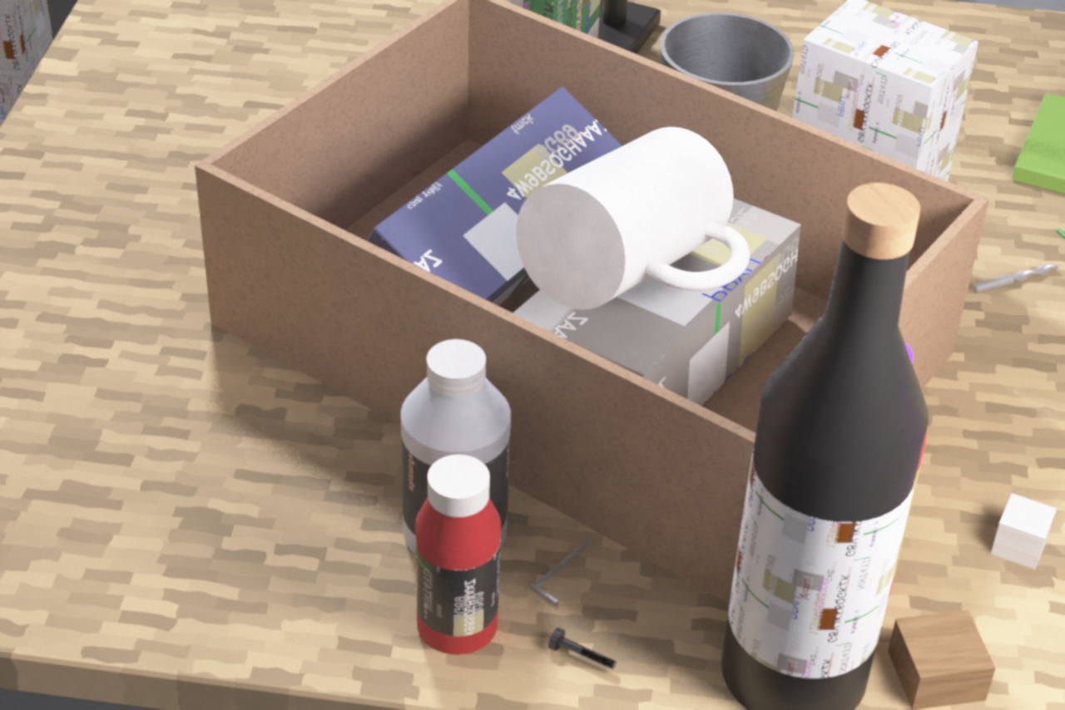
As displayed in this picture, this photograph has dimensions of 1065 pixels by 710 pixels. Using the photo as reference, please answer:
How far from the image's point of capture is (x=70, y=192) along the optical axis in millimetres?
1275

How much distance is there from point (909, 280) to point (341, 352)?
0.33 metres

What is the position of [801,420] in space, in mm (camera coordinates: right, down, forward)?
(119, 29, 839)

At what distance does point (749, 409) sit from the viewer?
1.13m

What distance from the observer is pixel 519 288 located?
3.968 feet

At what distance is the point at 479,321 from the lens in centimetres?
101.9

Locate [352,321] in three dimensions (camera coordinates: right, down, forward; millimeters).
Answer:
(-103, -19, 1089)

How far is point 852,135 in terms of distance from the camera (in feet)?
3.82

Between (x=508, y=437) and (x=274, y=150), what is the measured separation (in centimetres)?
26.5

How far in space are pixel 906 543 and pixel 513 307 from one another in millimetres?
292

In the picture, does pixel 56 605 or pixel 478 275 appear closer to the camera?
pixel 56 605

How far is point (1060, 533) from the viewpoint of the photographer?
1067 millimetres

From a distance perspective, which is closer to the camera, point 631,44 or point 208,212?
point 208,212

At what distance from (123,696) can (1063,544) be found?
0.52m

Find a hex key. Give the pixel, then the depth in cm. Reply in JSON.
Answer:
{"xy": [553, 571], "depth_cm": 102.9}

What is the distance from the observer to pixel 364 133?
4.006ft

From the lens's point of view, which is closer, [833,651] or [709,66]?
[833,651]

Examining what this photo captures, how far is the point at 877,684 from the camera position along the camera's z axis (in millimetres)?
982
